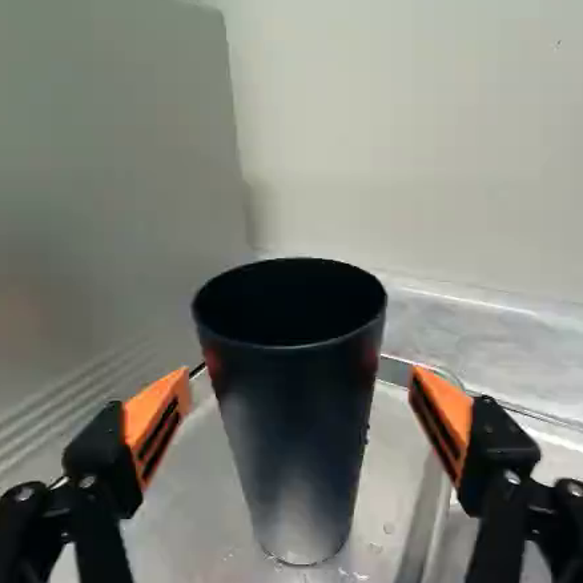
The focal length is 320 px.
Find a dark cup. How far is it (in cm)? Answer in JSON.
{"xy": [294, 414], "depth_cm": 12.3}
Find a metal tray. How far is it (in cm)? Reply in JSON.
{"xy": [192, 527], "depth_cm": 21.6}
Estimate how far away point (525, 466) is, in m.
0.090
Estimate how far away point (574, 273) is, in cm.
27.1
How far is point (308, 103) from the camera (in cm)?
31.9
